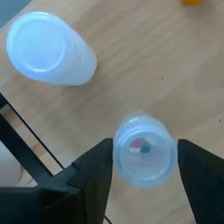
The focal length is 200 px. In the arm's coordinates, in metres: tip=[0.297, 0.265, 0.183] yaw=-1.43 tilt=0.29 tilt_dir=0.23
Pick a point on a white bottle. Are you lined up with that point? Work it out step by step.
White bottle: pixel (49, 50)
Where the gripper would land: (149, 148)
Offset right in the image ≈ -0.047 m
Offset up in the image ≈ 0.050 m
Image right, in the arm's axes = (cos(yaw), sin(yaw)) = (cos(-1.43), sin(-1.43)) = (0.140, -0.990)
Image up, in the arm's axes = (-sin(yaw), cos(yaw)) = (0.990, 0.140)
Move = offset right × image right + offset up × image up = -0.047 × (0.140, -0.990) + 0.050 × (0.990, 0.140) = (0.043, 0.054) m
New position = tip + move = (0.297, 0.265) + (0.043, 0.054) = (0.340, 0.319) m
Length of the move = √(0.043² + 0.054²) = 0.069 m
Lined up (within 0.02 m)? 0.069 ≥ 0.02, so no
